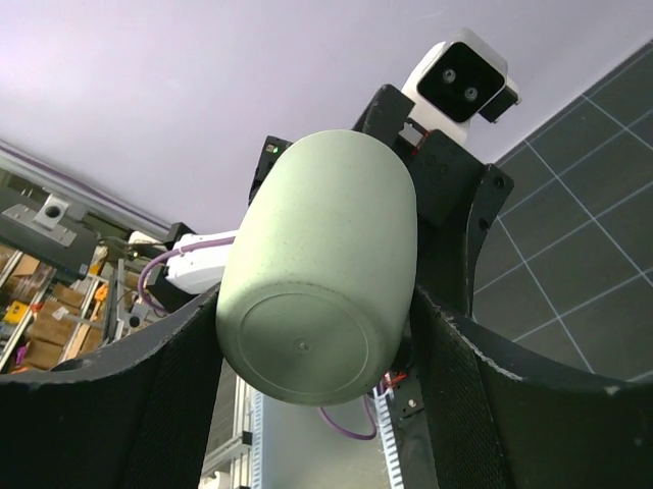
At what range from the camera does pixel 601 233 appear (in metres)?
0.537

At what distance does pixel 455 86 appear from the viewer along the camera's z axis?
249 mm

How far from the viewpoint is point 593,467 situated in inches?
2.02

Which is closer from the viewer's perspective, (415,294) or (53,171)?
(415,294)

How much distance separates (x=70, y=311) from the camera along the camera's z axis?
3736 mm

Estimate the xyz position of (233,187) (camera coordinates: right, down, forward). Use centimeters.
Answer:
(-18.8, -11.2, 79.2)

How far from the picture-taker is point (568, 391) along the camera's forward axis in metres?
0.051

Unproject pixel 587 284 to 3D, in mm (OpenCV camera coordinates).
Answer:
(341, 53, 521)

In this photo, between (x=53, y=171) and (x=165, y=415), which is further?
(x=53, y=171)

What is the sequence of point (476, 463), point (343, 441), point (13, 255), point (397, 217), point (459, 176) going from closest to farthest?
point (476, 463) → point (397, 217) → point (459, 176) → point (343, 441) → point (13, 255)

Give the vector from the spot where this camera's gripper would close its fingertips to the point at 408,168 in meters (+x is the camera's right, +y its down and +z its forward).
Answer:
(0.051, -0.063, 0.091)

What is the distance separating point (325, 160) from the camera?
0.475 feet

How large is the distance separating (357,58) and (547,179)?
36.5cm

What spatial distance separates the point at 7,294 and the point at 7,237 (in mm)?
3698

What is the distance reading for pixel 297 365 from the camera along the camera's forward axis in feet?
0.392

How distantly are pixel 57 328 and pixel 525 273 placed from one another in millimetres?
4100

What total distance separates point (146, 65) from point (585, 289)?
2.346ft

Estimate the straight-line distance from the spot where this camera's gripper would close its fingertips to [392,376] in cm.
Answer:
58.3

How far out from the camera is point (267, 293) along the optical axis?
0.106 metres

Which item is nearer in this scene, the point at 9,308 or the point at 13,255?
the point at 9,308

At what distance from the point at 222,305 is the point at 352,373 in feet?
0.141

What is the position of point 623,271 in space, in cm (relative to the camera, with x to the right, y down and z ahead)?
(37.1, 3.4, 49.6)

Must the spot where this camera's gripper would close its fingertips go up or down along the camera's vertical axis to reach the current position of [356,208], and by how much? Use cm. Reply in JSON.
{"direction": "up", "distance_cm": 2.9}

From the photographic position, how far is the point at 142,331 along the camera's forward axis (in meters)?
0.098

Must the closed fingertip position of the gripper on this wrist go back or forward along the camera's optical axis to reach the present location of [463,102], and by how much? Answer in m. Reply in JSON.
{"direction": "forward", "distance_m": 0.105}

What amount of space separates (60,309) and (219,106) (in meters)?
3.868

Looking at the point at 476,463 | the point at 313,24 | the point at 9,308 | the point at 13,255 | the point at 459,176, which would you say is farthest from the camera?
the point at 13,255
